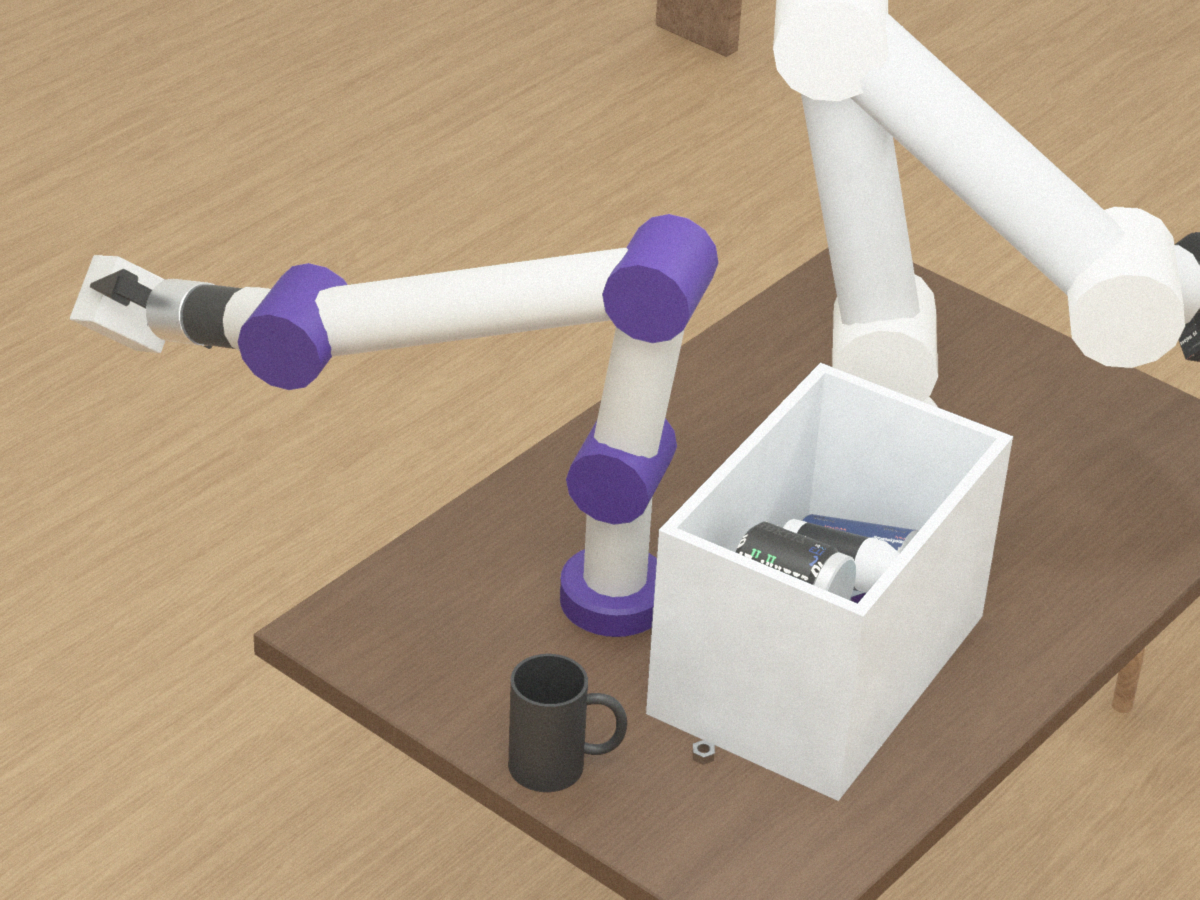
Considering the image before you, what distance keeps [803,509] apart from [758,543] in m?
0.24

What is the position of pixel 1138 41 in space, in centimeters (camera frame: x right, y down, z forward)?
(99.9, -75.8, 504.7)

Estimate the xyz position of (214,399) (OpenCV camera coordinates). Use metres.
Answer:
(-0.576, -0.075, 4.067)

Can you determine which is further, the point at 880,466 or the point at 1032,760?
the point at 1032,760

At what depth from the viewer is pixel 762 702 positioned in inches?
95.08

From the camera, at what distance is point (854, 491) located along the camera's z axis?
103.30 inches

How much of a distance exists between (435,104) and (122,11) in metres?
0.65

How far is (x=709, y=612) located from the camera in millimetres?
2392

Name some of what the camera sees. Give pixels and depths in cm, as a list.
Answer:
- nut (703, 748): 246.8 cm

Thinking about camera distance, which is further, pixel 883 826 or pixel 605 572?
pixel 605 572

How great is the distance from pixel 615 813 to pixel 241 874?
40.80 inches

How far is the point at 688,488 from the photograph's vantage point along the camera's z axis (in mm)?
2771

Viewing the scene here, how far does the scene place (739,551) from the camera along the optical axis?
2.43m

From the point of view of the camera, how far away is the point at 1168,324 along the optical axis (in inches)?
98.85

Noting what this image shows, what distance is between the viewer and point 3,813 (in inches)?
133.10

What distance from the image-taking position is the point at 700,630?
2.41 m

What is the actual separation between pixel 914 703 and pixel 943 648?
0.201 ft

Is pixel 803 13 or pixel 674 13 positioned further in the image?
pixel 674 13
